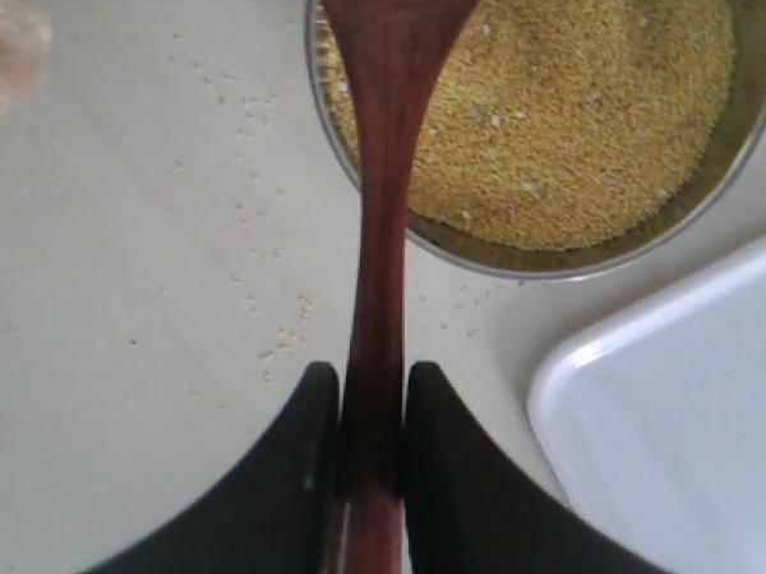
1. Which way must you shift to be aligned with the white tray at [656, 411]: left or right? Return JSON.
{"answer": "right"}
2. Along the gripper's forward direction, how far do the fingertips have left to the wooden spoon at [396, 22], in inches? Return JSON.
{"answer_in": 0.6}
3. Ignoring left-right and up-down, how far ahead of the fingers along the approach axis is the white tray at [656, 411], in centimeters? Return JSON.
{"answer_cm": 13.0}
